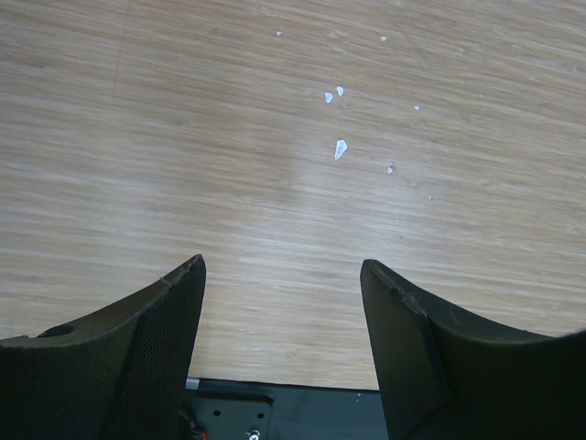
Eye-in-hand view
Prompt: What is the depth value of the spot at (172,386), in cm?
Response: The spot at (172,386) sits about 10.5 centimeters away.

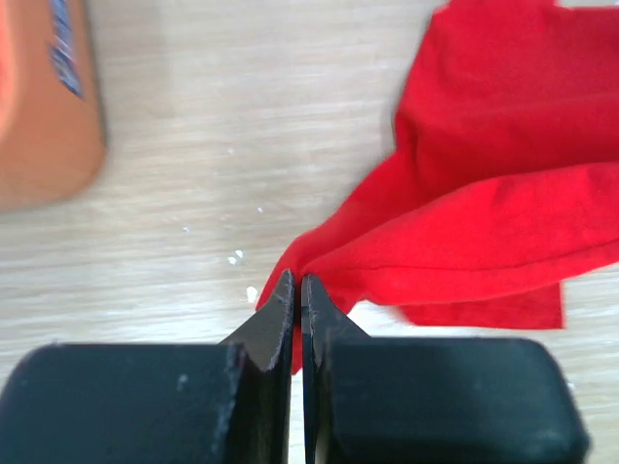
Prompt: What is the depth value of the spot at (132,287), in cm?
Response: The spot at (132,287) sits about 40.3 centimeters away.

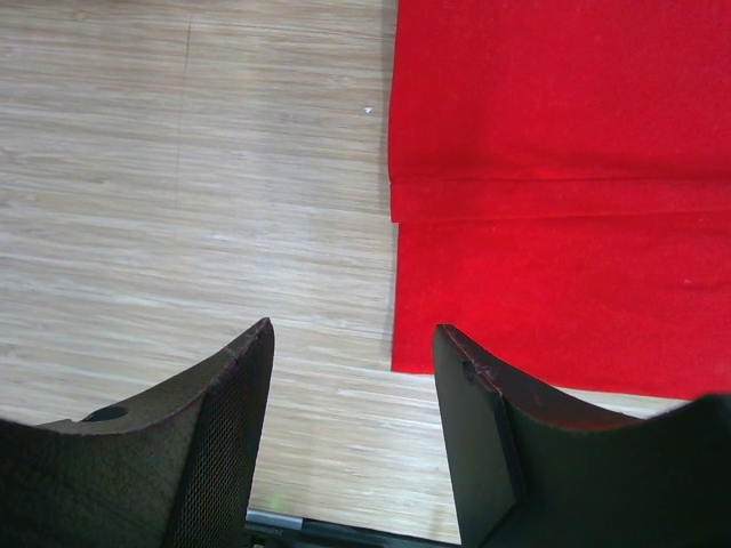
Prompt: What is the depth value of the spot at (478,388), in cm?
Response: The spot at (478,388) sits about 9.6 centimeters away.

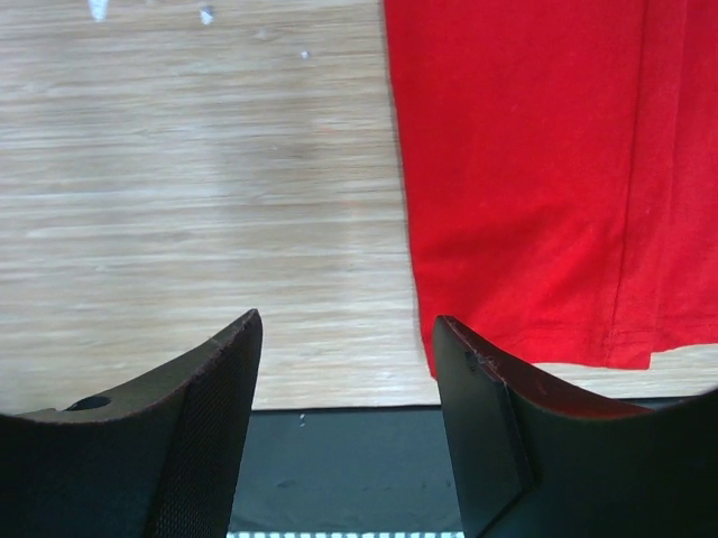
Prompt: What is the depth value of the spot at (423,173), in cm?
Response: The spot at (423,173) sits about 21.3 centimeters away.

